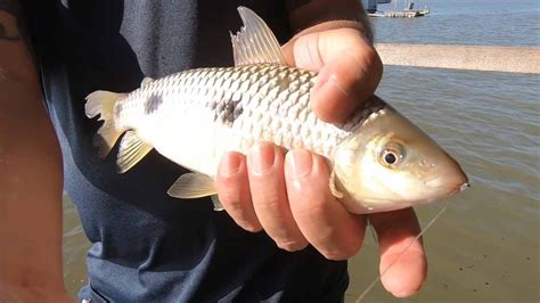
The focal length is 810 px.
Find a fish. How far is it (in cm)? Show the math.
Location: (273, 116)
Edge pixels: (89, 96), (465, 174)
Span in the image = √((465 - 89)² + (174 - 96)²) = 384 px
Actual span ≈ 24.0 cm
Distance from the camera = focal length × actual span / span in the image = 810 × 24.0 / 384 = 50.6 cm
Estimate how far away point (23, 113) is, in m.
0.47
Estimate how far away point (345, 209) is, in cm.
47.3
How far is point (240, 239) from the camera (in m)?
0.58
